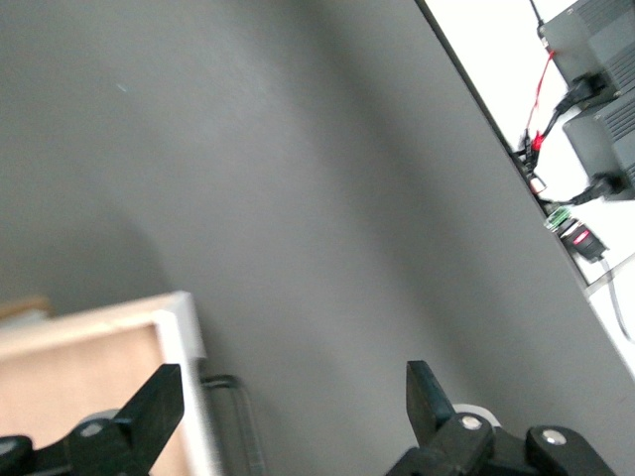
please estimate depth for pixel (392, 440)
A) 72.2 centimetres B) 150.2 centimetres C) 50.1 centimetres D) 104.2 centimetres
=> C
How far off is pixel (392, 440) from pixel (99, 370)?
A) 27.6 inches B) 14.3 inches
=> B
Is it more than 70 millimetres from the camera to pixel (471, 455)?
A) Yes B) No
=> A
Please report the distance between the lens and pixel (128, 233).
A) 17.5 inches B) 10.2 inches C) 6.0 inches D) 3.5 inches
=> A
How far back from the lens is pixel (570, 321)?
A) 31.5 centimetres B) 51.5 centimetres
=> B
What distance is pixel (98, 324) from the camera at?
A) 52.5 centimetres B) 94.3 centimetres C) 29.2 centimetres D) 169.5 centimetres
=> C
